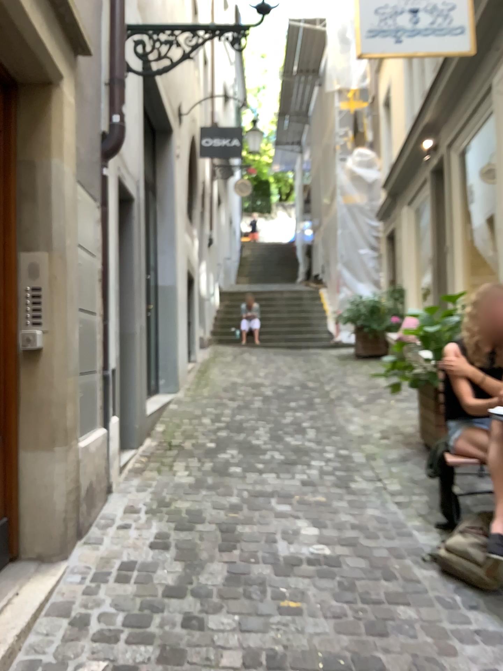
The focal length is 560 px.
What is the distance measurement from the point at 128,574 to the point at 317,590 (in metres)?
0.79

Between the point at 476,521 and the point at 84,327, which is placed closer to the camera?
the point at 476,521

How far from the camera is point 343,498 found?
132 inches

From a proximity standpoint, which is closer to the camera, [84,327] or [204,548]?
[204,548]

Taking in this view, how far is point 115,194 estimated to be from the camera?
3.52 m

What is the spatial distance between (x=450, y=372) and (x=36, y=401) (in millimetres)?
1961

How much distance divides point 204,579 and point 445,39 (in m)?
3.82

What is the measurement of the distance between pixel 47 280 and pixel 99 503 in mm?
1268

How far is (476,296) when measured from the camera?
2.70 metres

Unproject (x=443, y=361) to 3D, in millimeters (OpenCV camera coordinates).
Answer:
(972, 144, 2883)

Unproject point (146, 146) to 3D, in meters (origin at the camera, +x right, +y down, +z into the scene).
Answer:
(-0.90, -1.59, 4.80)

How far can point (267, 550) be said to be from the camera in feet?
8.65

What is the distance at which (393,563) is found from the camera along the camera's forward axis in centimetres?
257

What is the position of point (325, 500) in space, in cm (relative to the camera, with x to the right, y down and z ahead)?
(42, 98, 330)

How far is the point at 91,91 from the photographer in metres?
3.11

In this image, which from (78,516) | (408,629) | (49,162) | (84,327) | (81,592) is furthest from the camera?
(84,327)

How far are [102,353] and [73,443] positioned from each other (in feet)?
2.57

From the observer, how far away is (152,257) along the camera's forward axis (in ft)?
15.8

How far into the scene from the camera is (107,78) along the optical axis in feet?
10.8

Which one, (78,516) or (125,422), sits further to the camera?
(125,422)

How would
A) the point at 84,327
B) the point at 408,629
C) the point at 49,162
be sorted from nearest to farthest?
the point at 408,629
the point at 49,162
the point at 84,327

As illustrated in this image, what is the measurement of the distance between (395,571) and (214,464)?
1710mm

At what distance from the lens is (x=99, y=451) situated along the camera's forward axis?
3104 mm
